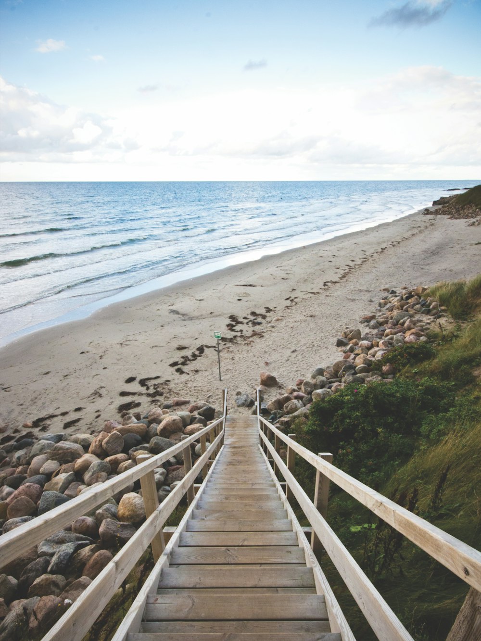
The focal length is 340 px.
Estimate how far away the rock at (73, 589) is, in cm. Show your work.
Edge pixels: (85, 576), (64, 600)
Actual span ≈ 34.0 cm
Span in pixels = √((85 − 64)² + (600 − 576)²) = 32 px
Depth = focal length × actual span ÷ span in pixels = 340 × 34.0 ÷ 32 = 361.2 cm
